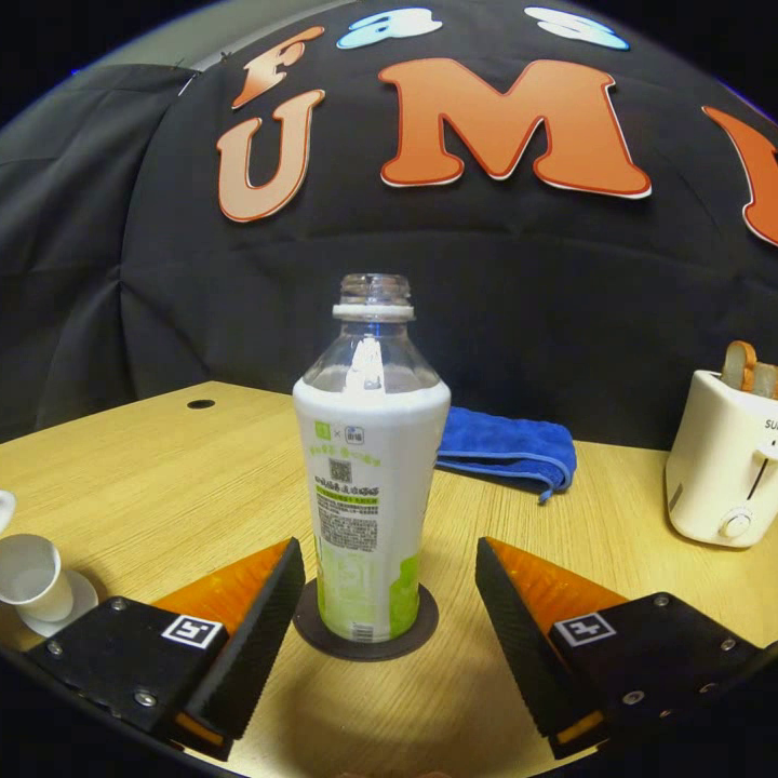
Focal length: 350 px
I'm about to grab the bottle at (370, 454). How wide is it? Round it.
I'd put it at 2 inches.
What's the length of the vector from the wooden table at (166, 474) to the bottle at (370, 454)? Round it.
13 inches
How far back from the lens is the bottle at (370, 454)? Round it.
Depth: 4 inches.
